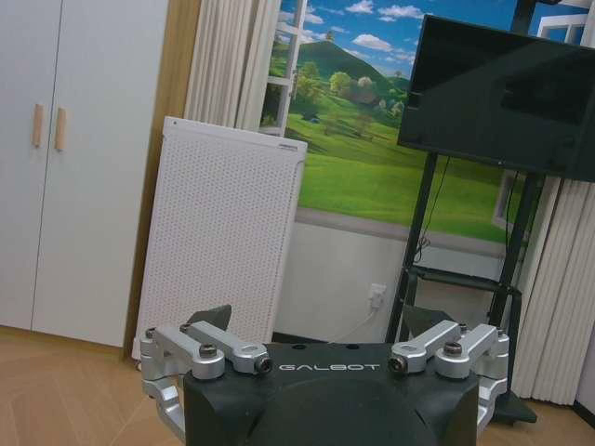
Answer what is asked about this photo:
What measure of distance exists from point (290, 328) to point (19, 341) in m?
1.257

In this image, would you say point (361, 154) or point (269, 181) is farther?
point (361, 154)

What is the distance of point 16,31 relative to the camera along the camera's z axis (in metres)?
1.390

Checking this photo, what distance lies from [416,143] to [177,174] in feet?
3.407

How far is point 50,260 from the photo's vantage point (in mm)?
1502

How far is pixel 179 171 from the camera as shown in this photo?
4.661 ft

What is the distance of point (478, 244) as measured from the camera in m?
1.952

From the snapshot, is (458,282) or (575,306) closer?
(458,282)

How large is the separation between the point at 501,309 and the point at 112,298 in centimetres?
186.0

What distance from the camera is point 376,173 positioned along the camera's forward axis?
1.922m

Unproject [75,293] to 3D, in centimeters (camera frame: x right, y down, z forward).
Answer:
(-93.3, 27.4, 151.8)

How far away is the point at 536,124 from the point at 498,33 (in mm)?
432

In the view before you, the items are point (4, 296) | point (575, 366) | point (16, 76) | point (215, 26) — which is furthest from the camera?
point (575, 366)

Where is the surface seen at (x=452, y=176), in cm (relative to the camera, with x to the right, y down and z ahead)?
(80.5, -27.2, 191.0)

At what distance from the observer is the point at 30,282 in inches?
59.67

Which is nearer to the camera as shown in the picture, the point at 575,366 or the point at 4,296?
the point at 4,296

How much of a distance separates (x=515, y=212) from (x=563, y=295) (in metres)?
0.475

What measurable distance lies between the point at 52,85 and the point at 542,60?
2053 millimetres

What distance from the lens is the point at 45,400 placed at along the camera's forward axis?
1.260 metres

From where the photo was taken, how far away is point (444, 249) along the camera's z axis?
1.962 meters

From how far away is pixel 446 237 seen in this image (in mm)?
1953

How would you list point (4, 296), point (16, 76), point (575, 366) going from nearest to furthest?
1. point (16, 76)
2. point (4, 296)
3. point (575, 366)

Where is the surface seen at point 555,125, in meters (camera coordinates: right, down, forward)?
(1.161, -0.462, 1.637)
